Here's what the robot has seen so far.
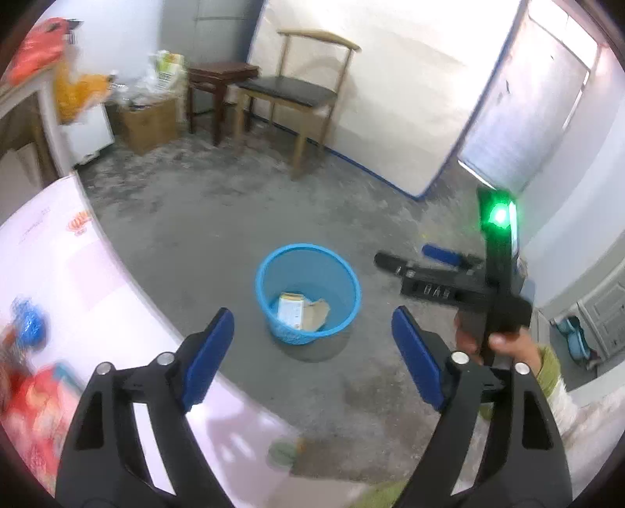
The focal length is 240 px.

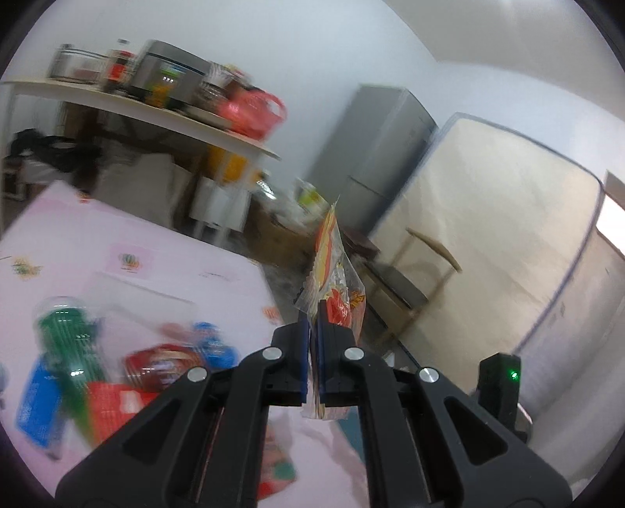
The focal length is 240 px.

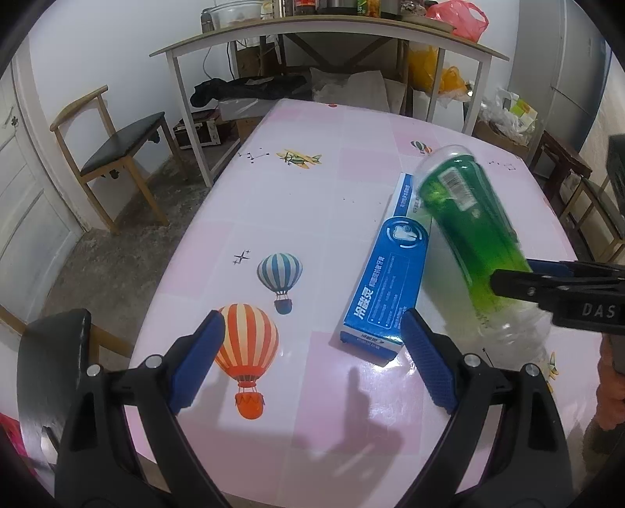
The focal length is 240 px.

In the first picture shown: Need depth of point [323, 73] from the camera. 1.103 meters
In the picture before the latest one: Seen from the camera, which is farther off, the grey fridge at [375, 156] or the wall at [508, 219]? the grey fridge
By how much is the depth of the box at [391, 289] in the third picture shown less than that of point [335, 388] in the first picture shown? 0.451 meters
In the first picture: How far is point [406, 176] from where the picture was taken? 1.244 meters
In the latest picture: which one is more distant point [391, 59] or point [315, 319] point [391, 59]
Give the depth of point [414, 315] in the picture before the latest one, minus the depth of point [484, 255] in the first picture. 0.249 meters
